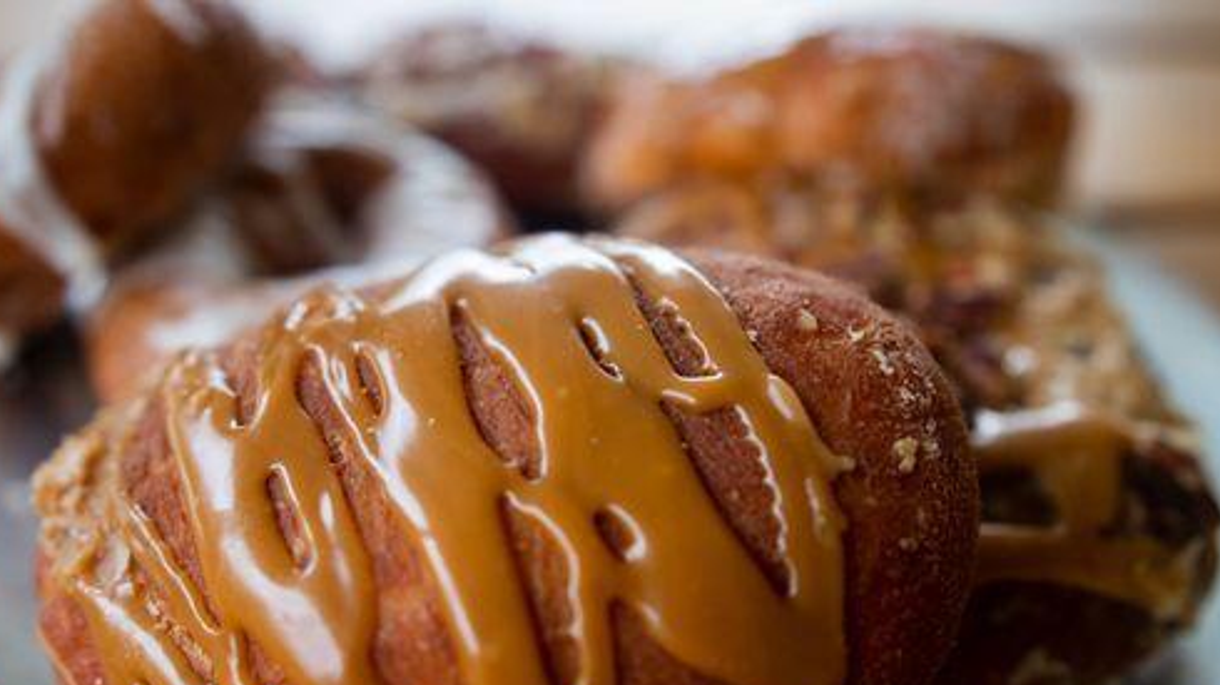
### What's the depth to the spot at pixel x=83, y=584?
About 26.4 centimetres.

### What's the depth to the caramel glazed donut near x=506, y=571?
About 24.3 centimetres.

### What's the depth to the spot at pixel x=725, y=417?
About 25.2 centimetres.

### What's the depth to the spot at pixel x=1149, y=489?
About 30.7 centimetres.

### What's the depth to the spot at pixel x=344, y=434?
About 25.6 centimetres.

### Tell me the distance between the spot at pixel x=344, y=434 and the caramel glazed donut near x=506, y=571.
Around 2.7 centimetres.

